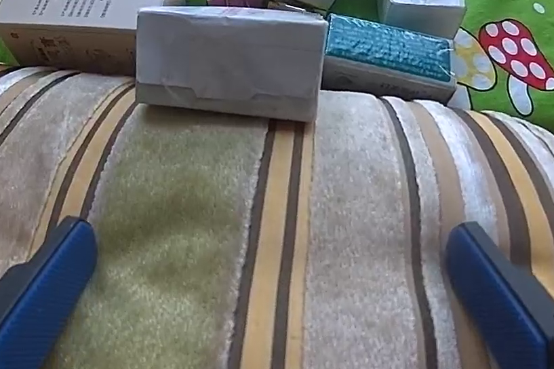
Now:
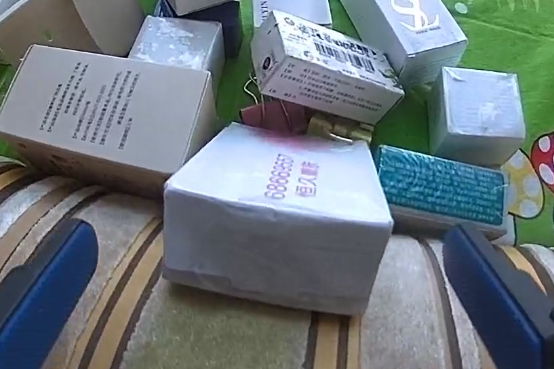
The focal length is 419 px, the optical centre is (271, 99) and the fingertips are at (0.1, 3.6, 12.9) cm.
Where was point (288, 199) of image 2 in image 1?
[240, 14]
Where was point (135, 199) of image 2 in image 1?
[113, 75]
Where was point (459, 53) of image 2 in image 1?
out of view
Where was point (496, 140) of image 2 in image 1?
[437, 10]
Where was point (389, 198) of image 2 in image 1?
[338, 51]
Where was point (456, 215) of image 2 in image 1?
[403, 70]
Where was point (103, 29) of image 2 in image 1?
out of view
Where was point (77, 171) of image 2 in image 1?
[62, 57]
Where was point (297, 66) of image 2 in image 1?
out of view
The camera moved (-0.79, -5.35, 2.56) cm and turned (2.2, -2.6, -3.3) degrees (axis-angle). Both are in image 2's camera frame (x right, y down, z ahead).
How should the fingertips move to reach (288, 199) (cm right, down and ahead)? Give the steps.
Same point in image 1: (240, 14)
Lens distortion: small
Corrected for the turn = (240, 14) rotated by (-2.2, 2.6, 3.3) degrees = (264, 30)
Parallax in y = 30 - 199 = -169 px
Pixels from centre = 30 - 99 = -69 px
Depth = (focal length × move down - pixels from centre × move ahead) / parallax = (419 × (-5.35) - (-69) × 2.56) / (-169) = (-2241.65 - (-176.64)) / (-169) = -2065.01 / (-169) = 12.2 cm
Right of the camera = (x - centre x) × depth / focal length = (288 - 271) × 12.2 / 419 = 0.5 cm
Down from the camera = (y - centre y) × depth / focal length = (199 - 99) × 12.2 / 419 = 2.9 cm
From the fingertips = (right, down, depth) - fingertips = (0.5, 2.9, 12.2) - (0.1, 3.6, 12.9) = (0.4, -0.7, -0.7) cm
Between the fingers? yes
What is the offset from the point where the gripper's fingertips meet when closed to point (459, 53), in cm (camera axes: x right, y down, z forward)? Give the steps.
Same point in image 1: out of view, so can't triangulate
Depth by eye ≈ 21.4 cm
Right of the camera ≈ 10.4 cm
Down from the camera ≈ -2.6 cm
From the fingertips = (right, down, depth) - fingertips = (10.4, -2.6, 21.4) - (0.1, 3.6, 12.9) = (10.3, -6.2, 8.5) cm
Between the fingers? no
